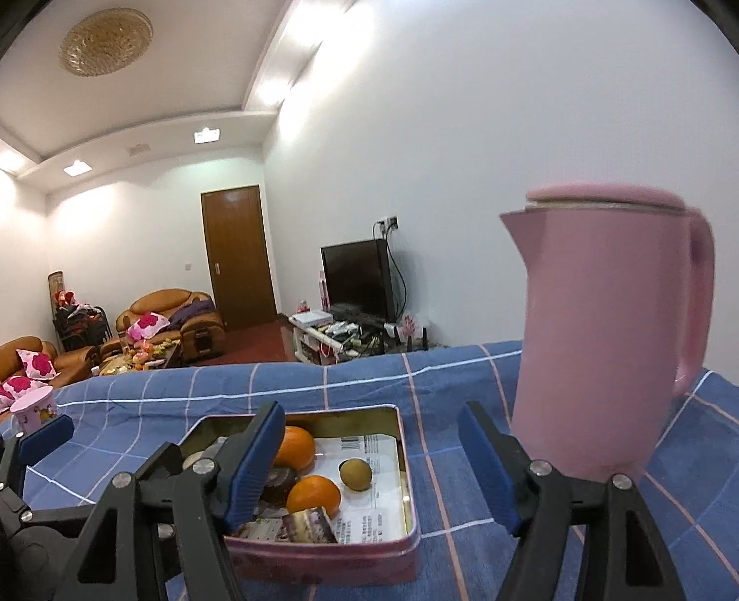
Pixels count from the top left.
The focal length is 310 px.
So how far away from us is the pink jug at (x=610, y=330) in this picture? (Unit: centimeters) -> 12.7 cm
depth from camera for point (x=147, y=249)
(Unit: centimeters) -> 343.1 cm
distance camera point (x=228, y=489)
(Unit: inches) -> 2.4 in
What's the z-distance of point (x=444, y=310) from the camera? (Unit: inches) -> 57.5 in
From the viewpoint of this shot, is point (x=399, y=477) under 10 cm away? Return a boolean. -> false
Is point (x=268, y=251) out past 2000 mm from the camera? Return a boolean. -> true
